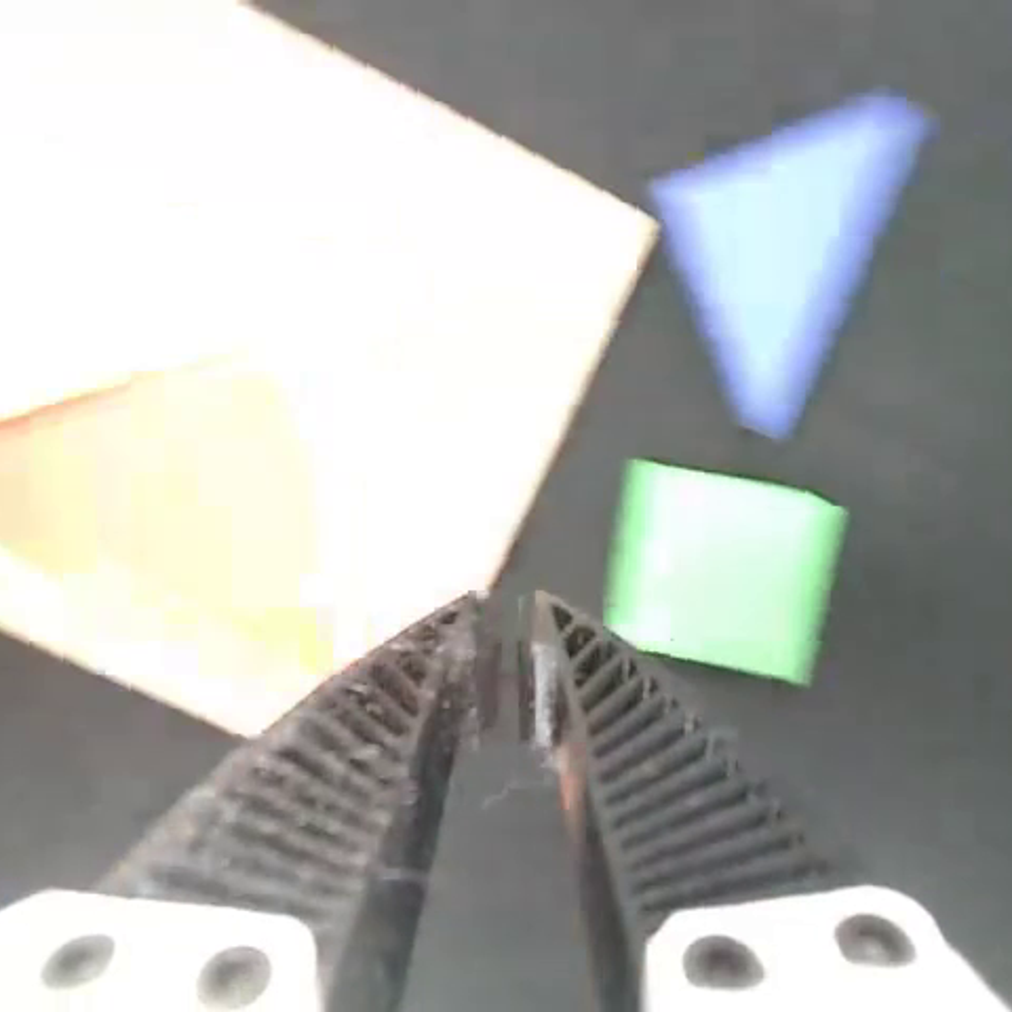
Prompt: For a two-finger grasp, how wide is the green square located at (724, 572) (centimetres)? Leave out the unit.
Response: 4.6

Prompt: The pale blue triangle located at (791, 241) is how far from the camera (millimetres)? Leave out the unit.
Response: 179

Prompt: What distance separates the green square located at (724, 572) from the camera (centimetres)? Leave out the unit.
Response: 18.4

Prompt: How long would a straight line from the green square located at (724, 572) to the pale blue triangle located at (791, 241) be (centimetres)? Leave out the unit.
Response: 6.3

